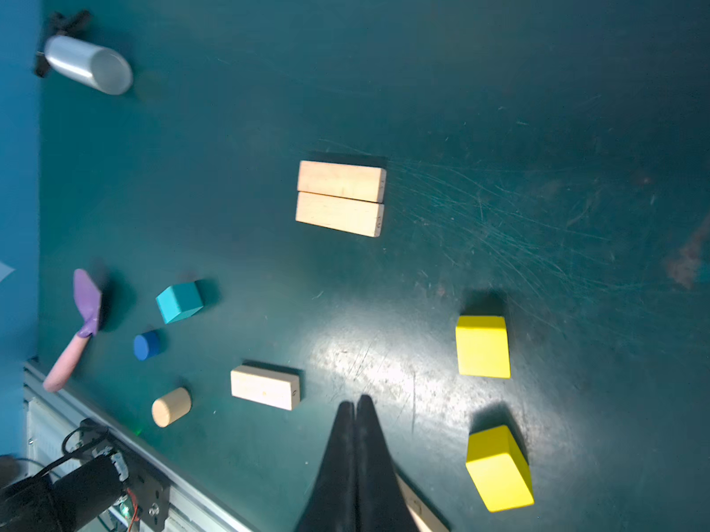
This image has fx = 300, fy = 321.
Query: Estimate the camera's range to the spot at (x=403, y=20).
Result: Approximately 22.0 centimetres.
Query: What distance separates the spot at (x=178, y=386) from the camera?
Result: Approximately 37.3 centimetres.
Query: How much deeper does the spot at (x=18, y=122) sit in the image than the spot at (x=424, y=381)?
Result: Approximately 20.2 centimetres.
